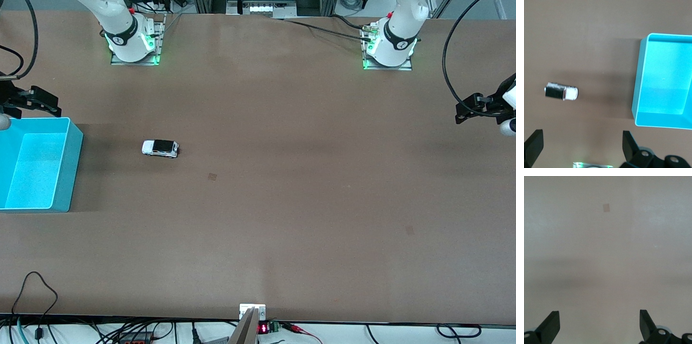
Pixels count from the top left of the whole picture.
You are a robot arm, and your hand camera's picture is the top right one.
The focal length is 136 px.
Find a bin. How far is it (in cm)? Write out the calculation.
Pixel: (638, 87)
Endpoints: (667, 127), (672, 34)
Size in the image = √((672 - 667)² + (127 - 34)²) = 93 px
Physical size ≈ 31.7 cm
Depth = focal length · physical size / size in the image = 136 · 31.7 / 93 = 46.4 cm
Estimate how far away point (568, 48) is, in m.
0.531
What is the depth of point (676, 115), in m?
0.568
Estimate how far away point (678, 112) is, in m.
0.574
